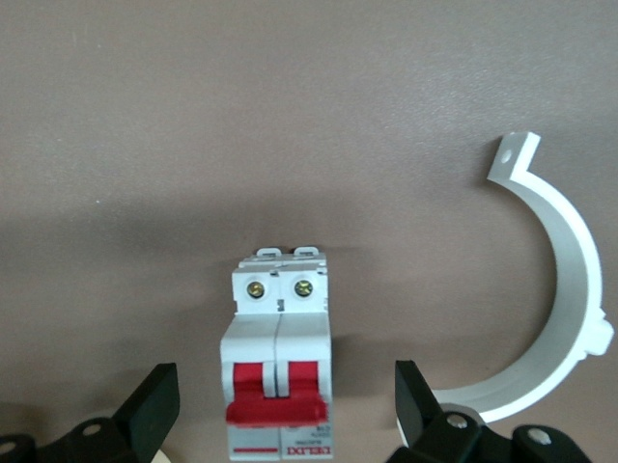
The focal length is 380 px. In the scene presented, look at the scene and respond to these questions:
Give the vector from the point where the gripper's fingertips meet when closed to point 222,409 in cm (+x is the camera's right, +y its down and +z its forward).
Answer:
(-3.5, 3.2, 2.9)

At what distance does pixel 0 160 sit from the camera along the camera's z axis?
0.175 meters

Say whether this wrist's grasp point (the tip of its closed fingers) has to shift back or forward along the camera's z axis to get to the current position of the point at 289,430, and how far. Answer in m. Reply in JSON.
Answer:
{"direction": "back", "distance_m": 0.043}

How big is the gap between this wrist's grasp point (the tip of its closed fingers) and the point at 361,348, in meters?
0.042

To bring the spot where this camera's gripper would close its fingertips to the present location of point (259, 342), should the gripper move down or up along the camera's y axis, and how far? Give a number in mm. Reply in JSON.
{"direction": "up", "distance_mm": 24}

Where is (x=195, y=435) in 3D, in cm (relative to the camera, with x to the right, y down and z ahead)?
(-6.1, 10.7, 19.6)

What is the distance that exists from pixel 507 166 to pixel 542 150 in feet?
0.090

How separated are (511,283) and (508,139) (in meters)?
0.068

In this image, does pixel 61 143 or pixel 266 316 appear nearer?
pixel 266 316

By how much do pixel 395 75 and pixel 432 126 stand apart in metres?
0.028

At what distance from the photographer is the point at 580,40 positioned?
162 millimetres

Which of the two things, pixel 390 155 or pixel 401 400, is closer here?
pixel 401 400

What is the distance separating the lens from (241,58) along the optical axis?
0.544 ft

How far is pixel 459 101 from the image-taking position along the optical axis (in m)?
0.167

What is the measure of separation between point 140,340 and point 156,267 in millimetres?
39

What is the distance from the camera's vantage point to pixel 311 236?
0.584 feet

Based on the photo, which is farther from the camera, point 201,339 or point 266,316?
point 201,339

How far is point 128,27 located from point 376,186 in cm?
13.2

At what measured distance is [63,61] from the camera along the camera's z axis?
0.549 feet

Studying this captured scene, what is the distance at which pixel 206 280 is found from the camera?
182mm

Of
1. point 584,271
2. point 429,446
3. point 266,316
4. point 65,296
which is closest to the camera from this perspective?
point 429,446

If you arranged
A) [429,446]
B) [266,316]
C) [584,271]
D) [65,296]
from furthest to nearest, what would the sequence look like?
[65,296] > [584,271] > [266,316] > [429,446]

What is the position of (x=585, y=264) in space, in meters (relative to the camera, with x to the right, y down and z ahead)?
(0.118, 0.014, 0.159)

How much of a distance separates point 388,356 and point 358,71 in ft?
0.448

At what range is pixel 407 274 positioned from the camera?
0.590 feet

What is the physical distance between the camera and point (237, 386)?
0.388 ft

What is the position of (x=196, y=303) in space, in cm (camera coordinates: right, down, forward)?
(-5.7, 3.5, 18.4)
